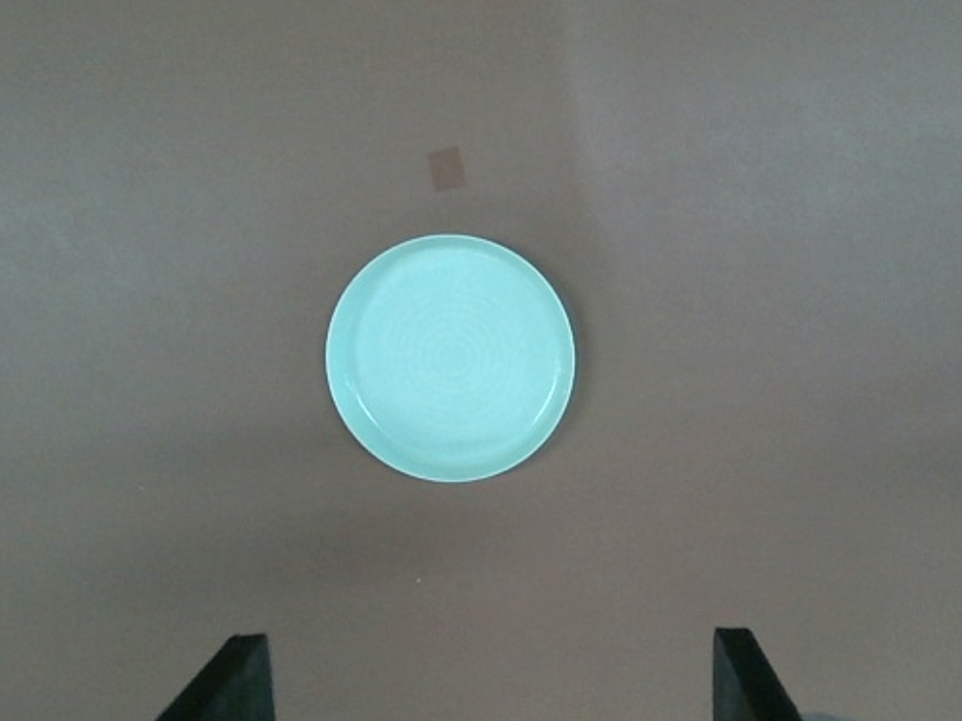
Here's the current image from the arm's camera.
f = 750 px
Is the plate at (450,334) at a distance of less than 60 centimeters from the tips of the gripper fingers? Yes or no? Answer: yes
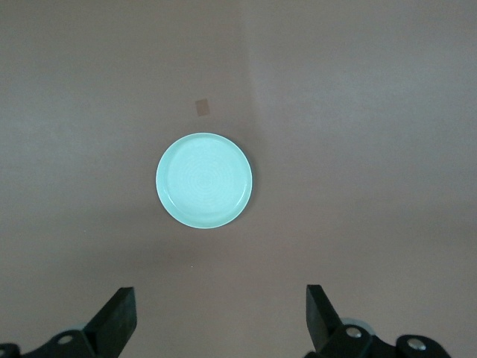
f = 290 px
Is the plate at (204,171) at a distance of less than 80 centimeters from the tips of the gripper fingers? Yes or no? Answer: yes
